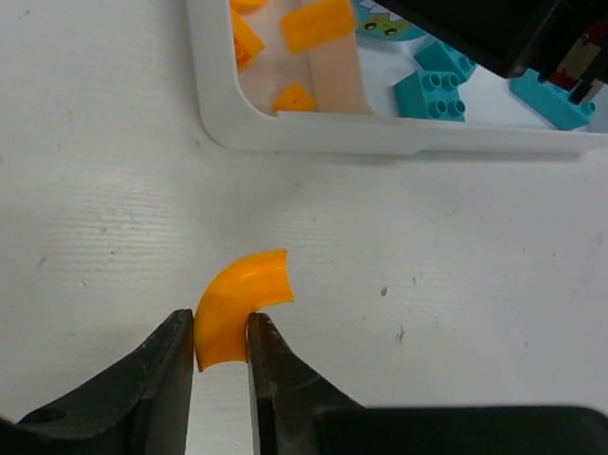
Horizontally in the image, the white tray at (361, 123) is, relative to the orange curved lego at (254, 283), to the right.
The answer for where the orange curved lego at (254, 283) is vertically in the image relative to the white tray at (361, 123) is down.
the depth move for the orange curved lego at (254, 283) to reach the orange brick at (326, 21), relative to the camera, is farther
Vertical direction of the orange curved lego at (254, 283) from the orange brick at (326, 21) in the frame: down
the orange curved lego at (254, 283) is the destination; in depth from the camera, the white tray at (361, 123) goes closer
